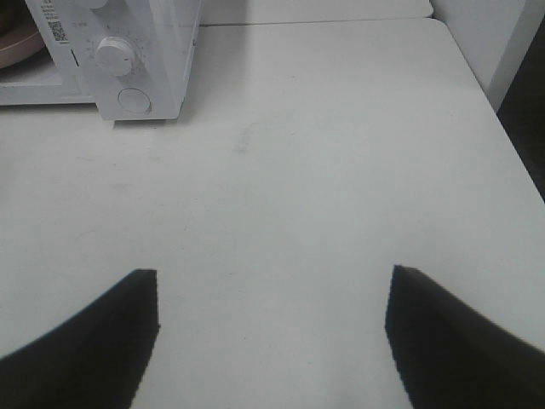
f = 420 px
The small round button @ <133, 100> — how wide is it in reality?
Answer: Best guess: 3.5cm.
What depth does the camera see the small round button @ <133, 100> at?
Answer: I'd say 49.3cm.
